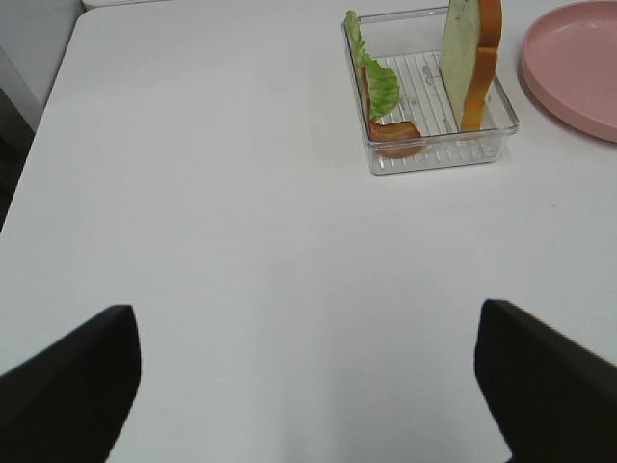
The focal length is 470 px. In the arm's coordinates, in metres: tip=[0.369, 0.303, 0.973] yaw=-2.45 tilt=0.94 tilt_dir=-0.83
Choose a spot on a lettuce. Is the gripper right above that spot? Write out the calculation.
Lettuce: pixel (382, 82)
Where the gripper would land: (320, 450)
Offset right in the image ~ 0.070 m
Offset up in the image ~ 0.359 m
Image right, in the arm's axes = (cos(yaw), sin(yaw)) = (cos(-2.45), sin(-2.45)) = (-0.770, -0.638)
Image up, in the arm's axes = (-sin(yaw), cos(yaw)) = (0.638, -0.770)
Move = offset right * image right + offset up * image up = 0.070 * (-0.770, -0.638) + 0.359 * (0.638, -0.770) = (0.175, -0.321) m
Goal = tip + move = (0.369, 0.303) + (0.175, -0.321) = (0.544, -0.018) m
Distance to move = sqrt(0.175**2 + (-0.321)**2) = 0.366 m
Lined up (within 0.02 m)? 0.366 >= 0.02, so no
